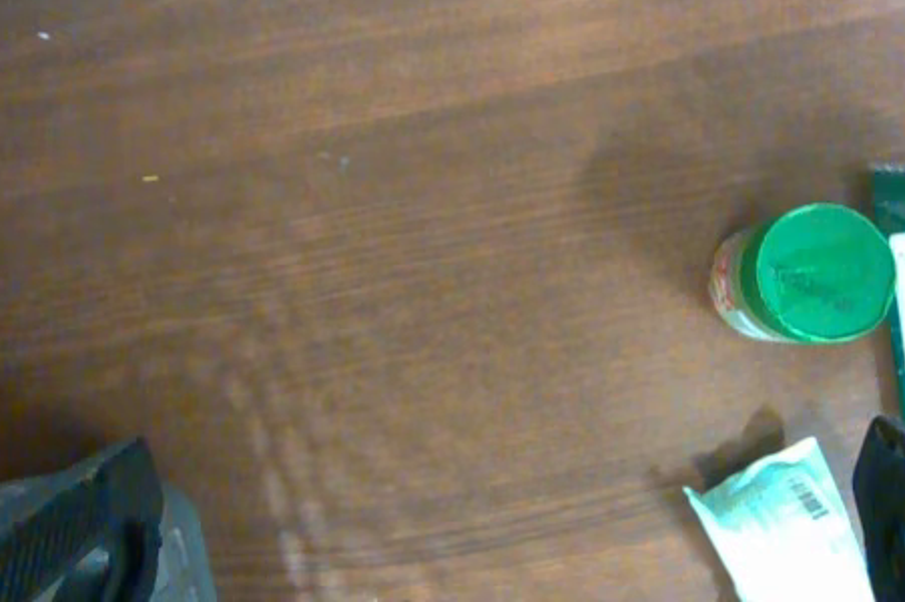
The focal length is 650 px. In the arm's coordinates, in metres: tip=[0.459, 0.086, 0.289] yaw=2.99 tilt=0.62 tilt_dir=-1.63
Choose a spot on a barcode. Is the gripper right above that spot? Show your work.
Barcode: at (813, 504)
Going straight down, the gripper lands at: (520, 379)
Gap right in the image: about 0.155 m
Gap up in the image: about -0.061 m
Image right, in the arm's axes = (cos(yaw), sin(yaw)) = (cos(2.99), sin(2.99)) = (-0.989, 0.151)
Image up, in the arm's axes = (-sin(yaw), cos(yaw)) = (-0.151, -0.989)
Move = gap right * image right + gap up * image up = 0.155 * (-0.989, 0.151) + (-0.061) * (-0.151, -0.989) = (-0.144, 0.084) m
Goal = tip + move = (0.459, 0.086) + (-0.144, 0.084) = (0.315, 0.170) m
Length of the move = sqrt((-0.144)^2 + 0.084^2) = 0.167 m
Lined up (within 0.02 m)? 0.167 >= 0.02, so no
